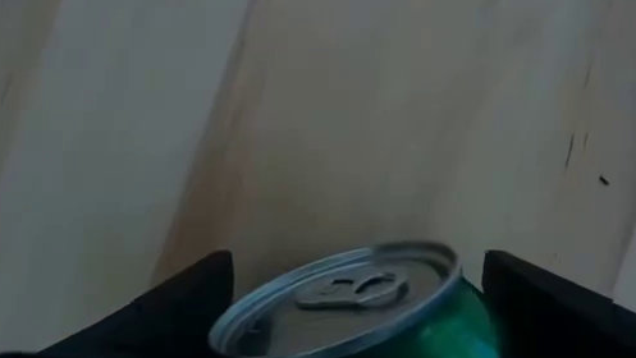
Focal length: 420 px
Pick the farther one: the point at column 280, row 330 or the point at column 86, row 115.
Answer: the point at column 86, row 115
Pick the farther one: the point at column 541, row 270 or the point at column 200, row 73.
Answer: the point at column 200, row 73
Pick the farther one: the point at column 45, row 207 or the point at column 540, row 70.
Answer: the point at column 540, row 70
Does the point at column 503, row 62 fall at a range of less than 300mm from the camera? (Y/N)
Answer: Y
How far does the point at column 45, row 207 sit from the point at column 541, row 270?
Answer: approx. 125mm
